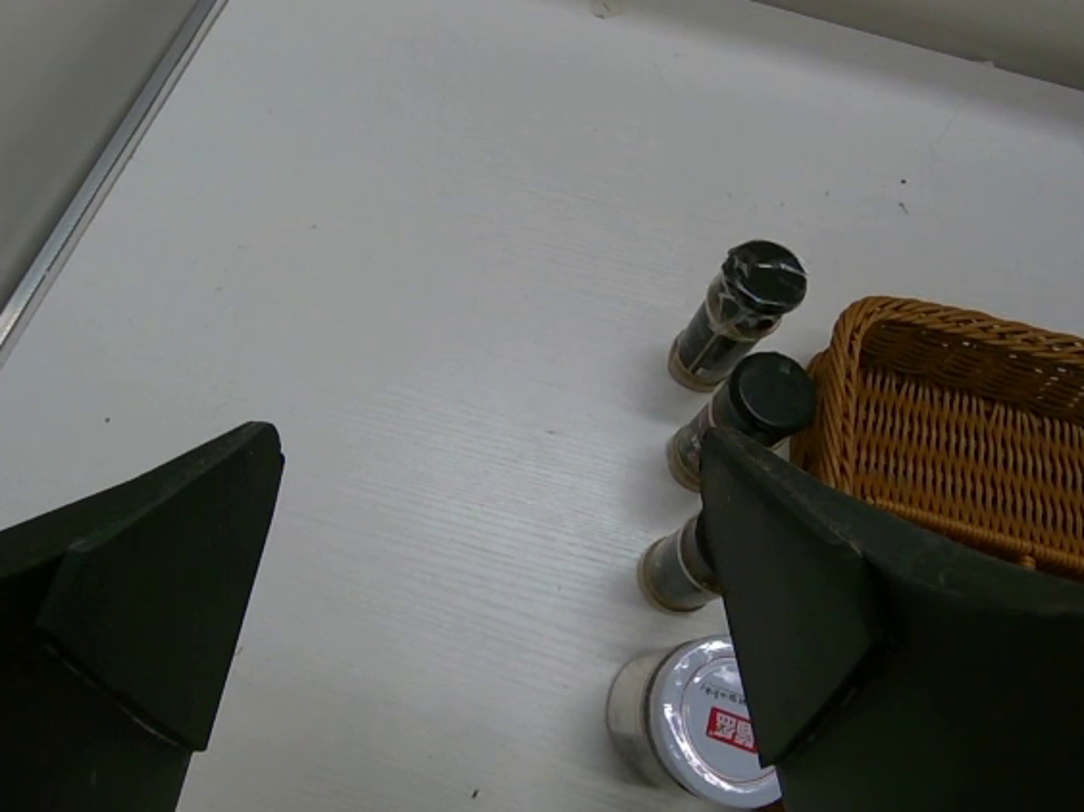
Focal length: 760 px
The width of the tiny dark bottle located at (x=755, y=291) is 3.5 cm.
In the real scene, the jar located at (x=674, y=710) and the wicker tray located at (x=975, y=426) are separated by 28.5 cm, point to point.
